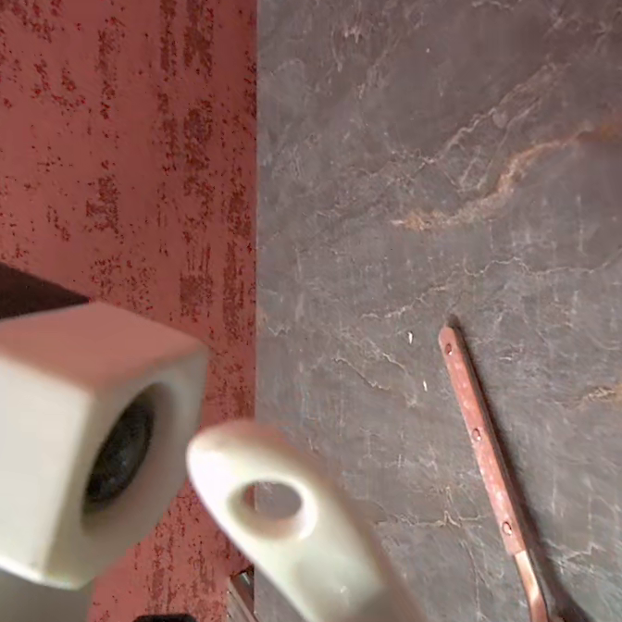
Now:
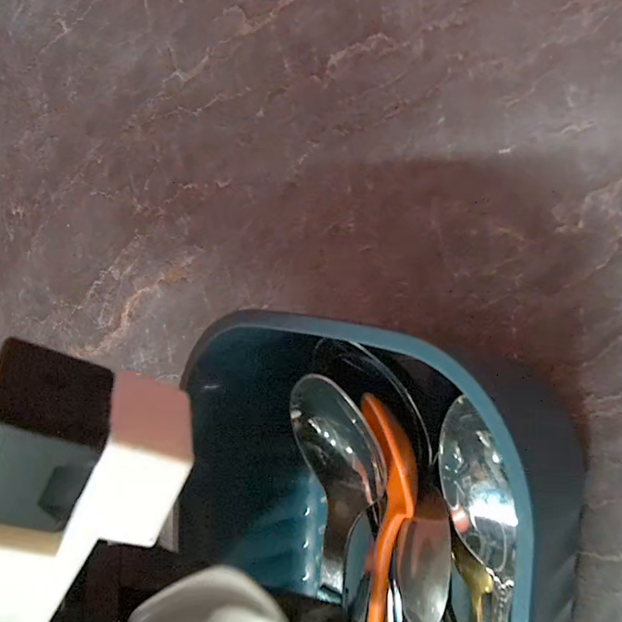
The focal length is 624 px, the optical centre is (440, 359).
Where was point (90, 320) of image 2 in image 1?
[446, 179]
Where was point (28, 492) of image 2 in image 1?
moved
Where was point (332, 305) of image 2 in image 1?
out of view
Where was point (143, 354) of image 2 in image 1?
[530, 234]
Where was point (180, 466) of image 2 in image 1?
moved
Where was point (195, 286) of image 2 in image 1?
out of view
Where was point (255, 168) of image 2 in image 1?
out of view
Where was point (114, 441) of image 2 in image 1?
moved
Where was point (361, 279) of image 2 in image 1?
out of view
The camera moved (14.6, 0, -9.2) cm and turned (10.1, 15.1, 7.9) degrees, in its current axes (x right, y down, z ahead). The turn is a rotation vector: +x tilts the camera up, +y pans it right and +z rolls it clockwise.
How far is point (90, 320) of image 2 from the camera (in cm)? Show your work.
Match in image 1: (446, 179)
Lens distortion: small, but non-square pixels can throw off triangulation
Depth ≈ 42.9 cm
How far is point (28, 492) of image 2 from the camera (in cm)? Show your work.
Match in image 1: it moved, so can't triangulate
Depth ≈ 13.9 cm
